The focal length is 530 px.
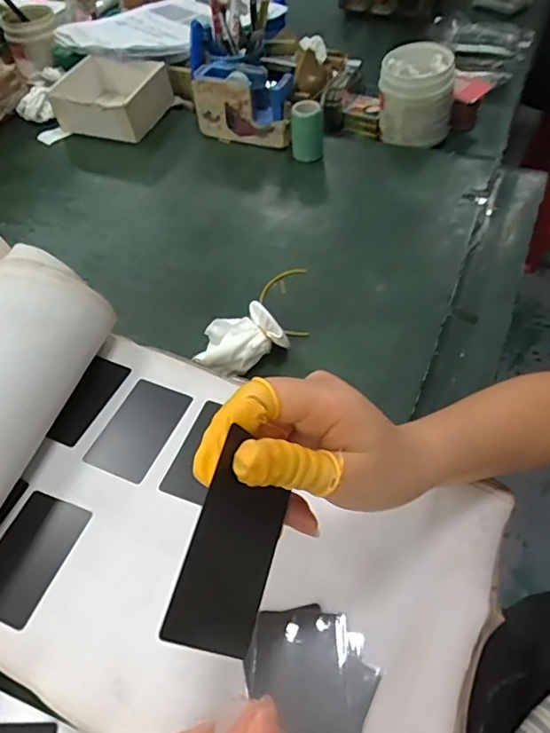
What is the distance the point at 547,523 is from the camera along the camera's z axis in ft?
3.621

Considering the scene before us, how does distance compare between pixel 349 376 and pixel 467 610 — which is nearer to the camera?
pixel 467 610

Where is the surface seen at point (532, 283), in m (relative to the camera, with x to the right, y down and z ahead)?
(0.725, -0.233, 1.493)

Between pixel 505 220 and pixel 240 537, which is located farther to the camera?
pixel 505 220

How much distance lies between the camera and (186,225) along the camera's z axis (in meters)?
0.631

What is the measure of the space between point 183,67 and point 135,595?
726 millimetres

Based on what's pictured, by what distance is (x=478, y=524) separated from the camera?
1.212 ft

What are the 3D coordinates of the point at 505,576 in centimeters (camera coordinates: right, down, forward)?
(48.4, 44.1, 111.6)

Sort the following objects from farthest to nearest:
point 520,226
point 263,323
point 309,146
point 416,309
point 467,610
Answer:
1. point 309,146
2. point 520,226
3. point 416,309
4. point 263,323
5. point 467,610

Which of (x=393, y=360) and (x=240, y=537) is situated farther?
(x=393, y=360)

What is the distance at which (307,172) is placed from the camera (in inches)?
26.94

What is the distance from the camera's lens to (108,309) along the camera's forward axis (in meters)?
0.449

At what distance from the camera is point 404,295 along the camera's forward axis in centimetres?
54.7

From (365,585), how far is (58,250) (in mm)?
496

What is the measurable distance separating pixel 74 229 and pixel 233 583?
522 millimetres

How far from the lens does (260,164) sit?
70.1cm

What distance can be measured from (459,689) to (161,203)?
58.2cm

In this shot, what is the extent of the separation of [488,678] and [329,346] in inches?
12.24

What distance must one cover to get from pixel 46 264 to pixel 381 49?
0.847 metres

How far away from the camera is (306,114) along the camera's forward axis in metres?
0.644

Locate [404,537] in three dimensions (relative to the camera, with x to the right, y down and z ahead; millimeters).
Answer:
(88, 116, 361)

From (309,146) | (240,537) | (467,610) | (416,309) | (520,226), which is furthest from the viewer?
(309,146)

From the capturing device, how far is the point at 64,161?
74.1 centimetres
